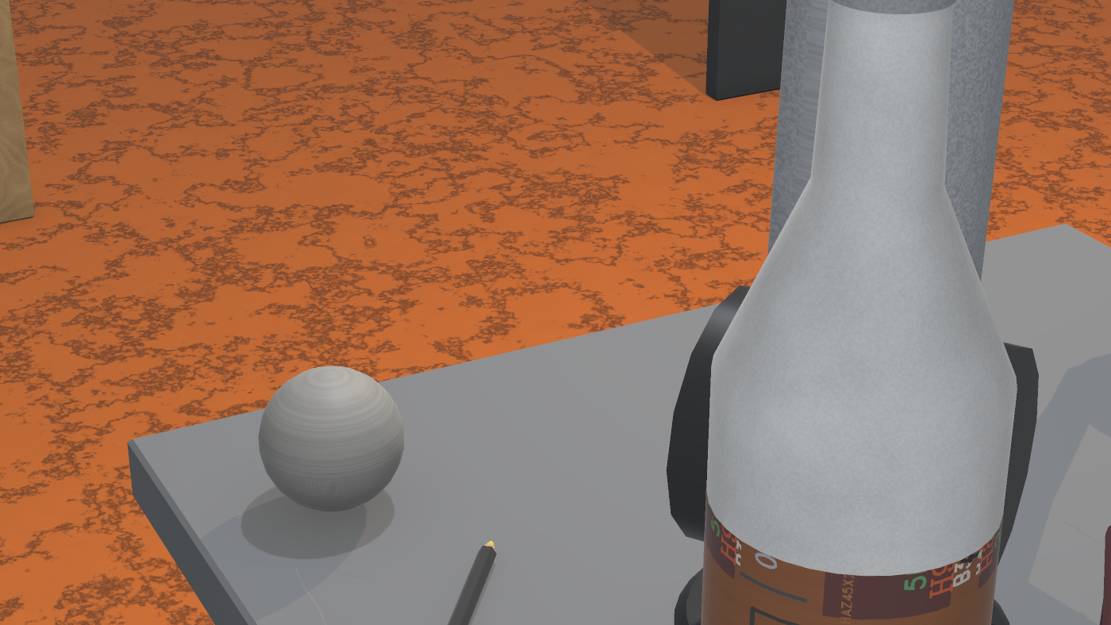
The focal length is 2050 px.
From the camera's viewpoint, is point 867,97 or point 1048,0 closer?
point 867,97

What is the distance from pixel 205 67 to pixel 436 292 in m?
1.008

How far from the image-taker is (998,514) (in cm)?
51.4

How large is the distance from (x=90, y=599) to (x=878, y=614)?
5.511 ft

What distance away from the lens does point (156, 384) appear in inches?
98.08

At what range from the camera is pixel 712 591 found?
1.744 feet

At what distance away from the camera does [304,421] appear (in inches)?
30.63

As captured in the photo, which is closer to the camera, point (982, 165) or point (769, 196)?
point (982, 165)

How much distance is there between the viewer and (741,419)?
499 mm

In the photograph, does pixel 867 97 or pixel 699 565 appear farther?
pixel 699 565

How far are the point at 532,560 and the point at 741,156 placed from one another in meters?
2.429

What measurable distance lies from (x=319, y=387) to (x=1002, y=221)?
2.281m

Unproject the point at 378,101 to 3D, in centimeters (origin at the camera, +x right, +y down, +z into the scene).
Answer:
(-29.1, -34.9, 338.7)

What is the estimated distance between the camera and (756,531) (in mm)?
506

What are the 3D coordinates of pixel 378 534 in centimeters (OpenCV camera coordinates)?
(-6.9, 8.6, 79.4)

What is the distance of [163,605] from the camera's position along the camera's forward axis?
206.5cm

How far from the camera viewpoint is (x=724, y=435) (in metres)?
0.508
